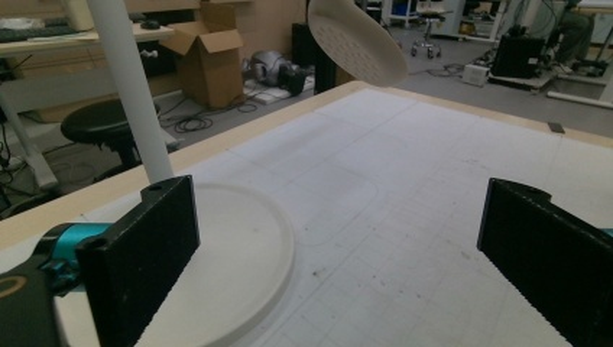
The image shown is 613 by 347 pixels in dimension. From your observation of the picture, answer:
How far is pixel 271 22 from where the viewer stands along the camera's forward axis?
2.978m

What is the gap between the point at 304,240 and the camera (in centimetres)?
31.6

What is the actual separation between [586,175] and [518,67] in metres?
3.197

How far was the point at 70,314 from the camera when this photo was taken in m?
0.232

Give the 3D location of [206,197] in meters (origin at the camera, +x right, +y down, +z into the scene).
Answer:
(-0.114, 0.027, 0.356)

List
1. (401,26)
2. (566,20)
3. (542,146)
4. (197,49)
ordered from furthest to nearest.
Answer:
(401,26) > (566,20) > (197,49) > (542,146)

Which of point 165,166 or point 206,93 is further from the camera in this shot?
point 206,93

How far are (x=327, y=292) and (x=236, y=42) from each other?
2.168 meters

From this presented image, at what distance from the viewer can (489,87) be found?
301.1cm

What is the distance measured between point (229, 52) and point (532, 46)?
2717 millimetres

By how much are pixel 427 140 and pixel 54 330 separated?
519mm

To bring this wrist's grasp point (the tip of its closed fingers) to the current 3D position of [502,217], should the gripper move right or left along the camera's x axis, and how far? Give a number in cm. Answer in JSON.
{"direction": "right", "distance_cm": 4.1}

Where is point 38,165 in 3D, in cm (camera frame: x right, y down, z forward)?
(-127.6, -3.8, 147.9)

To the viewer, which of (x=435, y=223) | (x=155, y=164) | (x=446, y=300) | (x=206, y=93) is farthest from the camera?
(x=206, y=93)

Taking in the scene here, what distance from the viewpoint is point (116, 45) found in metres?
0.185

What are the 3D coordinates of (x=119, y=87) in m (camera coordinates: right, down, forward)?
(-0.119, -0.055, 0.199)

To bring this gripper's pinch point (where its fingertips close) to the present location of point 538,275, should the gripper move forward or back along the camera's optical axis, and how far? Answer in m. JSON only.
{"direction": "back", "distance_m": 0.044}

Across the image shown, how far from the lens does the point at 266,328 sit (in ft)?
0.779

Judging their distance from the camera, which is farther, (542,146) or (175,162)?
(542,146)

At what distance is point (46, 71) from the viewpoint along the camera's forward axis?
1686mm

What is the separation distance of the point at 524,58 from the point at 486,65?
348 millimetres

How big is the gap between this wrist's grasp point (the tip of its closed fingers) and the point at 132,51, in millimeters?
163

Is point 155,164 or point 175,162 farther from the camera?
point 175,162

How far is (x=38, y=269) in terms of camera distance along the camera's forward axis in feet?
0.203

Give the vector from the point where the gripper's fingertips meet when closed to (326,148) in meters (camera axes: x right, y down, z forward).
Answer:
(0.020, -0.046, 0.367)

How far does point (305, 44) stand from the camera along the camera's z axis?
3.045m

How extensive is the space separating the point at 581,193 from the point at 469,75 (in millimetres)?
3127
